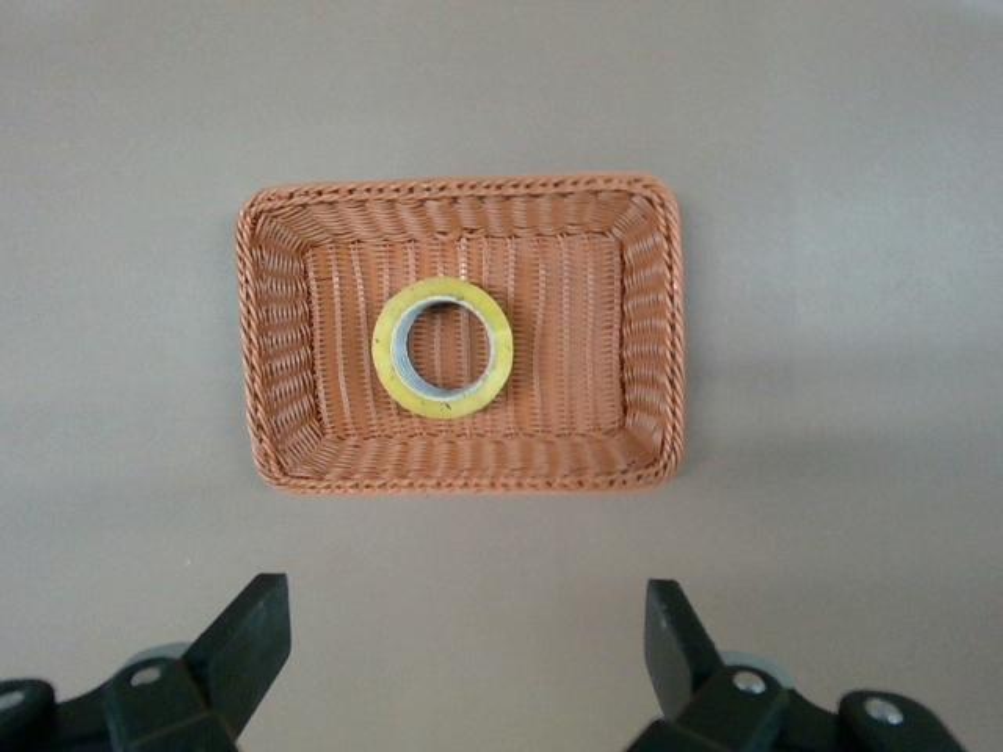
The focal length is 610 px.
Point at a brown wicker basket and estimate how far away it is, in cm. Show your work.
Pixel: (575, 254)
Opposite edges: (244, 340), (682, 329)
Size in the image = sqrt((682 - 244)^2 + (340 - 329)^2) = 438 px
Real size ≈ 34.3 cm
Depth = focal length * real size / size in the image = 610 * 34.3 / 438 = 47.8 cm
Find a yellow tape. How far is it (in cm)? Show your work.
Pixel: (423, 398)
Opposite edges: (372, 347), (513, 347)
Size in the image = 513 - 372 = 141 px
Real size ≈ 11.2 cm
Depth = focal length * real size / size in the image = 610 * 11.2 / 141 = 48.5 cm
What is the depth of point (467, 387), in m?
0.522
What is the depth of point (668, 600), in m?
0.134
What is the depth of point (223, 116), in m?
0.523
